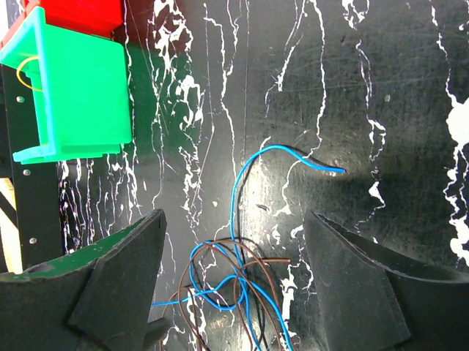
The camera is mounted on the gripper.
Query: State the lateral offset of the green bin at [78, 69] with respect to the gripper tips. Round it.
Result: 0.14 m to the left
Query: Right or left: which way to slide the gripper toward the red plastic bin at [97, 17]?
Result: Left
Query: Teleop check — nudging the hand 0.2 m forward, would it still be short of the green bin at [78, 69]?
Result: No
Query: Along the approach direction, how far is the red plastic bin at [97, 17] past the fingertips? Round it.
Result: 0.21 m
